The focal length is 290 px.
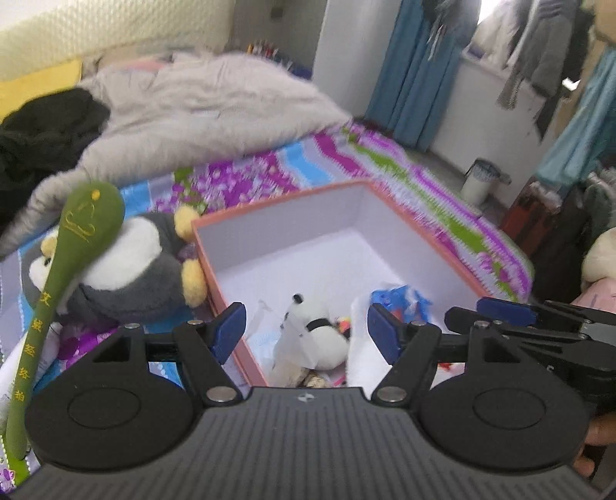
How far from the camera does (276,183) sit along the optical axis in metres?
0.62

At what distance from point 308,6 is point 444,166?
1.62m

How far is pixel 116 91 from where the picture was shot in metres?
0.68

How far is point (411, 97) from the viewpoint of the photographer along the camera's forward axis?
6.354 feet

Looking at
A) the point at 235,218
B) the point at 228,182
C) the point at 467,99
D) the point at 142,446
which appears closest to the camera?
the point at 142,446

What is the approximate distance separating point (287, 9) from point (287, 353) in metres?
2.17

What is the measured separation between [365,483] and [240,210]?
38.2 centimetres

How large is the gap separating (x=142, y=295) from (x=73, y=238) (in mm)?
120

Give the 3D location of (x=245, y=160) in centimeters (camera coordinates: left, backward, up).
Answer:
(14.3, -64.3, 19.0)

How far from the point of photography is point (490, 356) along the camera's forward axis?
7.8 cm

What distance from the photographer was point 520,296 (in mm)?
544

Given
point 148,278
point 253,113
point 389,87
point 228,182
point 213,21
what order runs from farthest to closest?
point 389,87, point 213,21, point 253,113, point 228,182, point 148,278

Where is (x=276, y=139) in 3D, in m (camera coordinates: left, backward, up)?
(0.078, -0.700, 0.260)

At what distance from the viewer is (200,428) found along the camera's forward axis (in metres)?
0.05

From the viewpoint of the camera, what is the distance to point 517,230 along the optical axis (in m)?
1.34

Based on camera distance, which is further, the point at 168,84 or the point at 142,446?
the point at 168,84

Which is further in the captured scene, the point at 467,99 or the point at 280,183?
the point at 467,99

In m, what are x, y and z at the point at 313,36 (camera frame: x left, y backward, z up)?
(-0.039, -1.529, 1.335)

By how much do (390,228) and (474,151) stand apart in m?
1.97

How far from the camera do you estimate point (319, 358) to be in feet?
1.07

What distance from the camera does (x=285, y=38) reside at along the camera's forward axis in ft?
5.54

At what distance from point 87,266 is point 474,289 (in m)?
0.53

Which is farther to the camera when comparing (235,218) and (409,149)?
(409,149)
